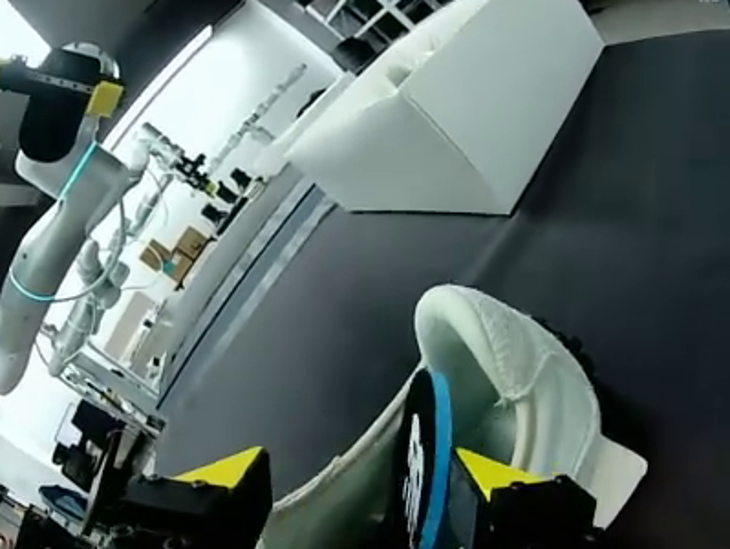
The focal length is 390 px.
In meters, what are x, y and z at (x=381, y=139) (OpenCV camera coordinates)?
(0.015, -0.122, 0.334)

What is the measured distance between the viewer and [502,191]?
0.301m

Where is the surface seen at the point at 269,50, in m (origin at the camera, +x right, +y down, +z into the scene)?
(-1.144, -2.789, 4.064)

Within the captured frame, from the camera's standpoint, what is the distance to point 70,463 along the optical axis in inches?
119.48

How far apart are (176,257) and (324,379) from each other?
13.480ft

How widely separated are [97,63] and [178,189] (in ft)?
12.947

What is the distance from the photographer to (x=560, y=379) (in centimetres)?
10.4

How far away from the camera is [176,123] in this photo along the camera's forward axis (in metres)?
3.879

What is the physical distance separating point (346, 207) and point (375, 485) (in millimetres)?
513

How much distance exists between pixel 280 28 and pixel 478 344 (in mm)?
5153

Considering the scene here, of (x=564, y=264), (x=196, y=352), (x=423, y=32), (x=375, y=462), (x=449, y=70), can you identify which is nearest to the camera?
(x=375, y=462)

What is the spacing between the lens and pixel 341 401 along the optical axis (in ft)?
1.083

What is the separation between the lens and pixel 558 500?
0.223ft

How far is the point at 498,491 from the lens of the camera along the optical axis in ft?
0.241

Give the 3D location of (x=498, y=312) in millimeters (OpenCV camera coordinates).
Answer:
(40, 11, 109)

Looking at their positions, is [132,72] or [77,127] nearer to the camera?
[77,127]

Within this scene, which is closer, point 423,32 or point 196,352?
point 423,32

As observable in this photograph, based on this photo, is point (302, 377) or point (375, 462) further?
point (302, 377)

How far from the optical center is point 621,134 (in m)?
0.256

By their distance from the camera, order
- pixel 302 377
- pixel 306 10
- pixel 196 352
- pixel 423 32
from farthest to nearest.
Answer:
pixel 306 10
pixel 196 352
pixel 423 32
pixel 302 377

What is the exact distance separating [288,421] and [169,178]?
2105mm

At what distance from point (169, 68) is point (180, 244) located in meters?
2.161

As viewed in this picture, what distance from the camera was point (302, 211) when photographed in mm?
1023
